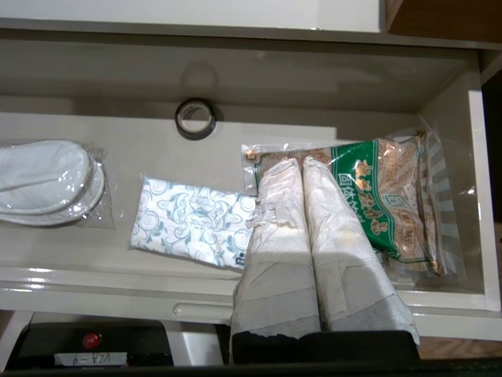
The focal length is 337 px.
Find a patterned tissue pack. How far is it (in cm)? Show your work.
Position in the image: (191, 222)
Opposite edges: (185, 259), (201, 186)
Size in pixels = √((201 − 185)² + (259 − 186)²) = 75 px
Actual size ≈ 10.3 cm
Depth = focal length × actual size ÷ size in pixels = 337 × 10.3 ÷ 75 = 46.3 cm
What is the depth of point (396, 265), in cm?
43.7
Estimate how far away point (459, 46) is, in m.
0.352
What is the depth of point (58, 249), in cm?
50.0
